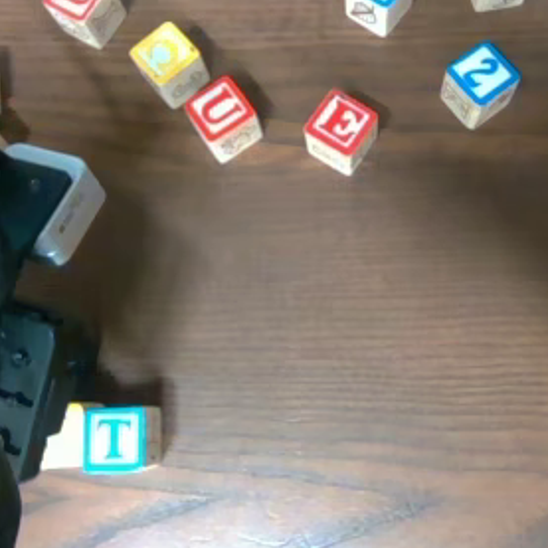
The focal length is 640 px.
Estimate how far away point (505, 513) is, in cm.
32.1
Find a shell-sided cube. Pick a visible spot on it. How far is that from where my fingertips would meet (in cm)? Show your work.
Where the fingertips would meet: at (325, 490), depth ≈ 9.5 cm
Shell-sided cube: at (167, 56), depth ≈ 35.8 cm
Ahead = object depth − fingertip depth = 35.8 − 9.5 = 26.3 cm
Right of the fingertips ≈ -8.9 cm
Down from the fingertips ≈ -14.5 cm
Total distance = √(ahead² + right² + down²) = √(26.3² + (-8.9)² + (-14.5)²) = 31.3 cm
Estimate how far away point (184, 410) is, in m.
0.341
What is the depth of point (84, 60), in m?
0.395
